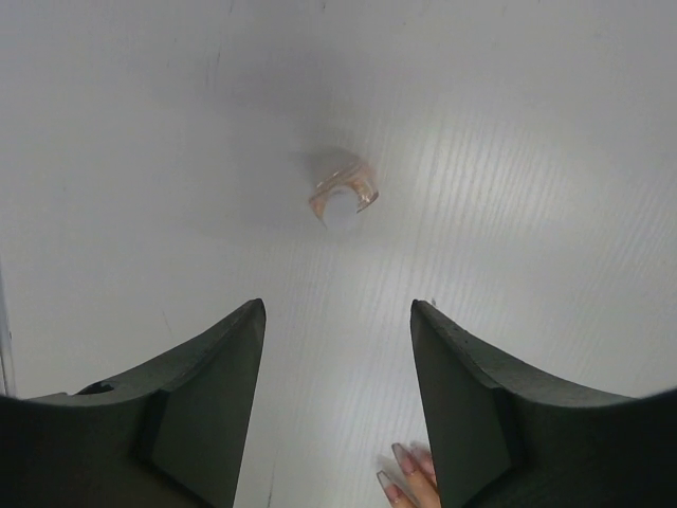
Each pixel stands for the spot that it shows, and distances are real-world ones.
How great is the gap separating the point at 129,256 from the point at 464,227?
0.218 metres

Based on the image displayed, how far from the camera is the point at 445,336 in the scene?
10.6 cm

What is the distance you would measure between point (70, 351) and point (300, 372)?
0.569 feet

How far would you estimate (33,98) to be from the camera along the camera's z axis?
0.241m

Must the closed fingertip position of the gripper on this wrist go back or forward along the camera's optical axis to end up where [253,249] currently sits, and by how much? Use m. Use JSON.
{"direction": "forward", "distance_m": 0.117}

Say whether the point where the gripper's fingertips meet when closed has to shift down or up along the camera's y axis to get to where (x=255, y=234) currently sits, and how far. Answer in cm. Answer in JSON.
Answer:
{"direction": "up", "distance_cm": 3.4}

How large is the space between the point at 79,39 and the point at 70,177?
0.263 feet

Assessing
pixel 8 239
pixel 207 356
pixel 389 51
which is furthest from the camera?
pixel 8 239

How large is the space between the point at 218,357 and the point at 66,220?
0.766ft

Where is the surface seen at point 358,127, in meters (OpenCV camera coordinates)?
(0.010, -0.075, 0.235)

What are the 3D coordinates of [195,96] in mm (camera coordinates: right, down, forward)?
(-83, -93, 235)

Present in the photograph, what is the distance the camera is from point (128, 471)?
0.198 feet

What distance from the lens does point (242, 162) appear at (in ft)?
0.810

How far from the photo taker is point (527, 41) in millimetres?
215

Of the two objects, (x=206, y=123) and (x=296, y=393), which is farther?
(x=296, y=393)

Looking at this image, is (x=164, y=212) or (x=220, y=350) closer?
(x=220, y=350)

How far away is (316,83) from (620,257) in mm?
212

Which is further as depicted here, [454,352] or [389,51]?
[389,51]

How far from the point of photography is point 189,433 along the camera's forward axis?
0.079m

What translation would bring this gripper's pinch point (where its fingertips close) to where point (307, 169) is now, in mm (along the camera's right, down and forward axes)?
(-18, -71, 97)

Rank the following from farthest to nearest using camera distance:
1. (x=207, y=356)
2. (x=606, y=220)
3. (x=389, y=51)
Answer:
(x=606, y=220)
(x=389, y=51)
(x=207, y=356)

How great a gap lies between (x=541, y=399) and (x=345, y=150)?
0.199 metres

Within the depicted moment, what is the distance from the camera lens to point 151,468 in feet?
0.211

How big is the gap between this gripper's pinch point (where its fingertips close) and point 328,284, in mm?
124

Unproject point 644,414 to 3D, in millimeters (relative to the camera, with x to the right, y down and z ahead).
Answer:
(29, 15, 39)

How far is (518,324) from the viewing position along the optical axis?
0.276 metres

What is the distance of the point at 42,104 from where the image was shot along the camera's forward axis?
0.793 feet
